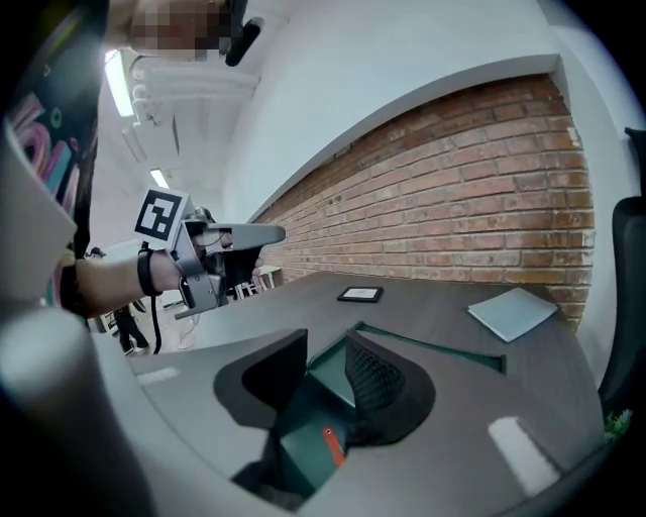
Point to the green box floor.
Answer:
[302,440]

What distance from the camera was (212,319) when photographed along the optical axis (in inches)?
22.73

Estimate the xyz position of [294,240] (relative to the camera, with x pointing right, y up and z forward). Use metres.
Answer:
(-0.267, 0.140, 1.327)

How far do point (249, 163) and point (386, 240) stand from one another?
66.23 inches

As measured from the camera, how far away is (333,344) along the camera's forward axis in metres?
0.229

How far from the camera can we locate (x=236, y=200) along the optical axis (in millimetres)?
2264

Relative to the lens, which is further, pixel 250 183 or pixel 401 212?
pixel 250 183

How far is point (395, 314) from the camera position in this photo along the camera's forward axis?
1.299 feet

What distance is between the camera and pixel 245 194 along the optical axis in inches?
69.85

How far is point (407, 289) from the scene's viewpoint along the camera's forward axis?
524 mm

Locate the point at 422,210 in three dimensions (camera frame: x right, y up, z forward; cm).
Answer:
(36.7, 17.3, 50.0)

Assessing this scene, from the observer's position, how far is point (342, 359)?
20.8 cm

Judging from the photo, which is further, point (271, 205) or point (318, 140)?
point (271, 205)

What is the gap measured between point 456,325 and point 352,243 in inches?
24.14

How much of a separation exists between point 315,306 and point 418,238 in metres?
0.481

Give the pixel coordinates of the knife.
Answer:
(330, 444)

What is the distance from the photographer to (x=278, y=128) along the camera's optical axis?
0.873m

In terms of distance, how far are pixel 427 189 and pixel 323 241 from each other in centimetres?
68.2
